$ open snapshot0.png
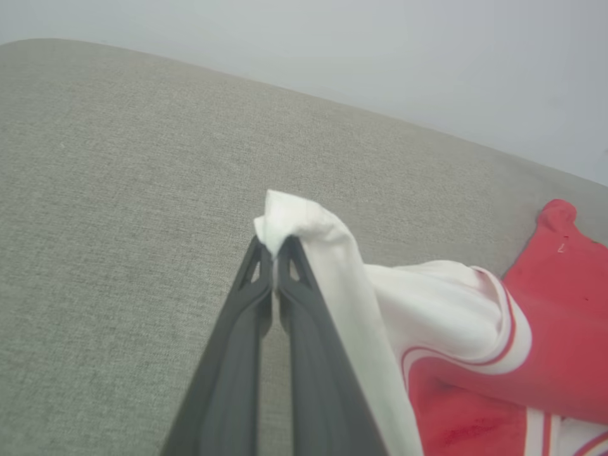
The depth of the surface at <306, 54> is 0.564 m.
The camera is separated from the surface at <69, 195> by 0.198 m.
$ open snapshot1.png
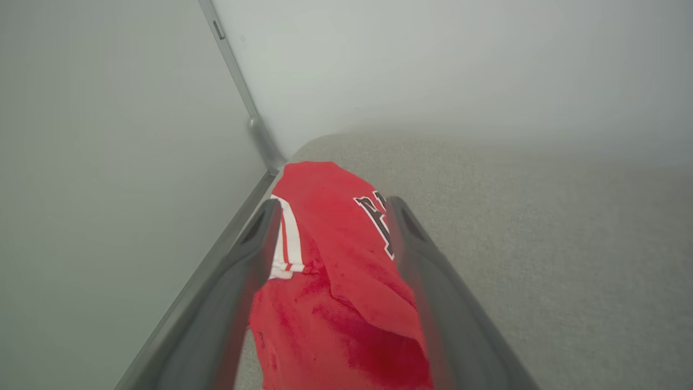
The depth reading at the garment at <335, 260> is 0.216 m.
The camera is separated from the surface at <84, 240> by 0.398 m.
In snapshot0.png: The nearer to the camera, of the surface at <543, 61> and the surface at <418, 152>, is the surface at <418, 152>.
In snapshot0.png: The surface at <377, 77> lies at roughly 0.596 m from the camera.
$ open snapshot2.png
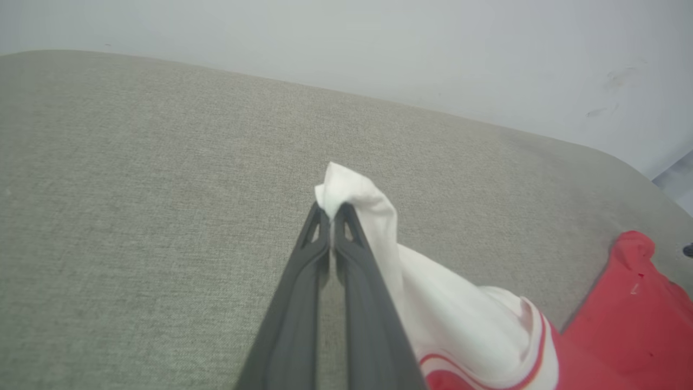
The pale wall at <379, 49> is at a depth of 0.520 m.
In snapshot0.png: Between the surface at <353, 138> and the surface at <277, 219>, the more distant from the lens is the surface at <353, 138>.
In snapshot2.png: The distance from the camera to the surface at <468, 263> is 0.206 m.
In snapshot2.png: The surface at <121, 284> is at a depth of 0.141 m.
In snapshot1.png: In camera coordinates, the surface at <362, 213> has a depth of 0.255 m.
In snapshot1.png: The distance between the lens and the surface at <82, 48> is 0.348 m.
